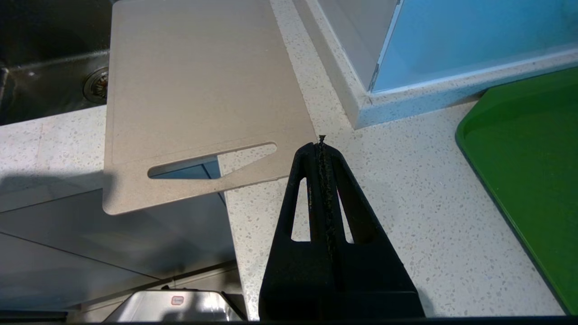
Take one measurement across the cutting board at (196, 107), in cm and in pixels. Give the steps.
Real size ≈ 26.4 cm
Edge pixels: (107, 107), (305, 107)
Apparent size = 305 − 107 = 198 px
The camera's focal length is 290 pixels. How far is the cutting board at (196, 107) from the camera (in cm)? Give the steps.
Depth = focal length × real size ÷ apparent size = 290 × 26.4 ÷ 198 = 38.7 cm
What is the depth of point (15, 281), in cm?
63.5
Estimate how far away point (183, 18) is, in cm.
46.2
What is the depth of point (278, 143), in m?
0.356
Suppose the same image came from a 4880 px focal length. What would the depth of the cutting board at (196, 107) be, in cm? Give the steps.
Depth = focal length × real size ÷ apparent size = 4880 × 26.4 ÷ 198 = 650.7 cm
